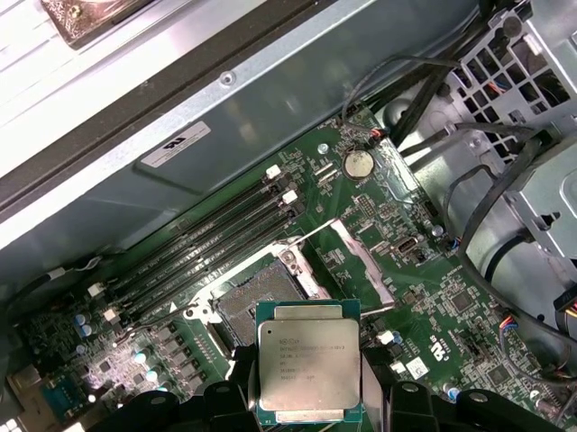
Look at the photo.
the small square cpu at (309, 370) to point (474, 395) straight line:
6.3 centimetres
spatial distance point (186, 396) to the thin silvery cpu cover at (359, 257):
16.1 centimetres
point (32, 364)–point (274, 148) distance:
22.1 centimetres
